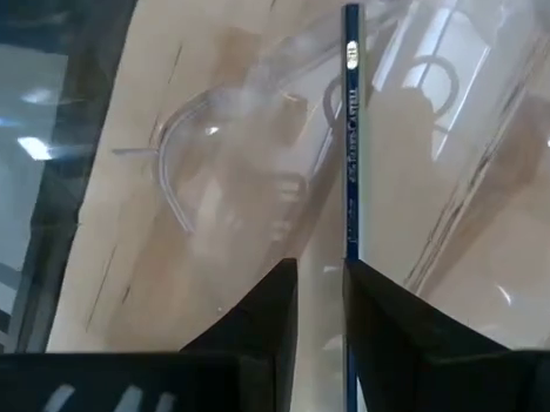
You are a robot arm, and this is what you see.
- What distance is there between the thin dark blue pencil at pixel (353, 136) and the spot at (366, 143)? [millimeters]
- Estimated: 5 mm.
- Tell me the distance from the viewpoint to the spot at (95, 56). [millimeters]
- I'd estimate 154 mm.
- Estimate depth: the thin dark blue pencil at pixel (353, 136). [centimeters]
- I'd say 13.4 cm.
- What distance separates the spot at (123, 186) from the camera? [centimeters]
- 16.1 cm, roughly.
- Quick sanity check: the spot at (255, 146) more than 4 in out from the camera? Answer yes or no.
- Yes.
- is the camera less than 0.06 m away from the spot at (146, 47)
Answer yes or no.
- No.
